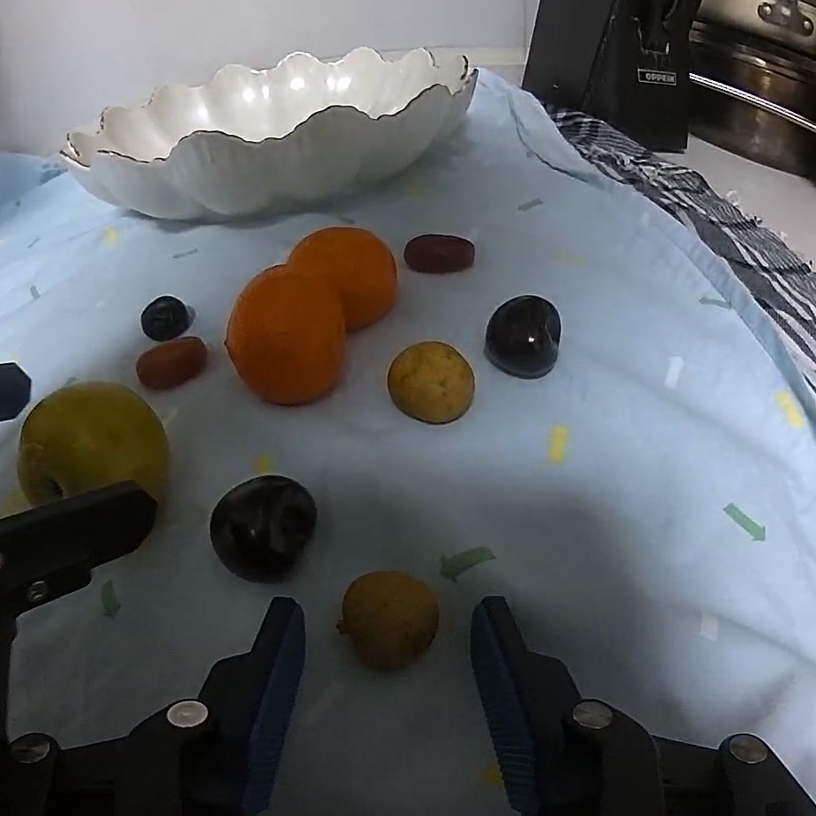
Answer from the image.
Horizontally in the image, the pale blue cloth at pixel column 641, row 564 is, relative to the small tan longan, to the right.
Pushing the reddish-brown jujube to the pale blue cloth at pixel column 641, row 564 moves it, in depth from the camera, closer
To reach the glossy dark plum at pixel column 521, row 336, the small tan longan would have to move horizontally in the image, toward the right.
In the camera's frame, moving the small dark plum at pixel column 166, row 317 to where the small tan longan at pixel column 389, row 619 is takes 3.7 inches to the right, 3.9 inches down and 3.8 inches back.
Taking the black knife block at pixel column 619, row 25 as reference, the small dark plum at pixel column 166, row 317 appears on the left side in the photo.
Relative to the black knife block at pixel column 619, row 25, the reddish-brown jujube at pixel column 440, row 251 is, in the camera's directions, 6.0 inches to the left, 9.4 inches down and 2.2 inches back.
versus the glossy dark plum at pixel column 521, row 336, the black knife block at pixel column 619, row 25 in camera depth: farther
